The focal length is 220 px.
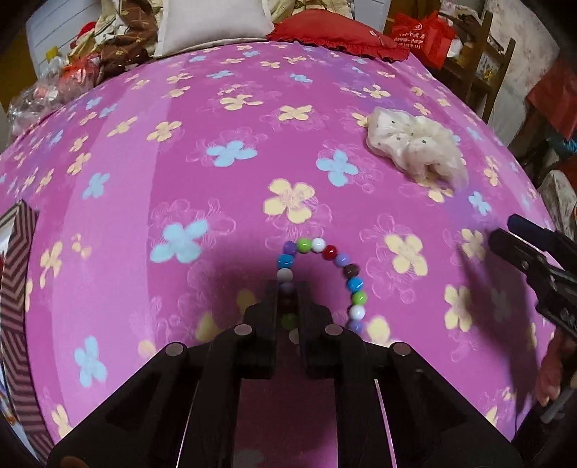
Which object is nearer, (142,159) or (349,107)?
(142,159)

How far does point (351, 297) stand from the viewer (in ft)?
0.429

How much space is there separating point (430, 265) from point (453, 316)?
0.046 meters

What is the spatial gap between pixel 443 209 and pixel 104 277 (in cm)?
29.5

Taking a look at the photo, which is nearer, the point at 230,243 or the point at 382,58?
the point at 230,243

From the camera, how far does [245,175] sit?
171 mm

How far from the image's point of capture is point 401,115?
19.2 centimetres

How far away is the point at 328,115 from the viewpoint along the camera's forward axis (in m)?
0.224

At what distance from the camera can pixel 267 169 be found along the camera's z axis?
17.6cm

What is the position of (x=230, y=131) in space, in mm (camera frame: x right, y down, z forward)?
(-54, -104, 199)

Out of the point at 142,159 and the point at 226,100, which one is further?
the point at 226,100

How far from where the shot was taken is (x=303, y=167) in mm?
180

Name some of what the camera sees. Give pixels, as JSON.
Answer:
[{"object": "striped box", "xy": [17, 273]}]

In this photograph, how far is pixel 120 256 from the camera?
130 mm

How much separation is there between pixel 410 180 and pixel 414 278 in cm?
10.0

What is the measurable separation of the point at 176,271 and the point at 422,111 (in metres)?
0.404

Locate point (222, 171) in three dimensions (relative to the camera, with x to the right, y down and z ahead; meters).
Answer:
(-0.051, -0.053, 0.172)

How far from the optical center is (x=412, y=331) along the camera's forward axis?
4.74 inches
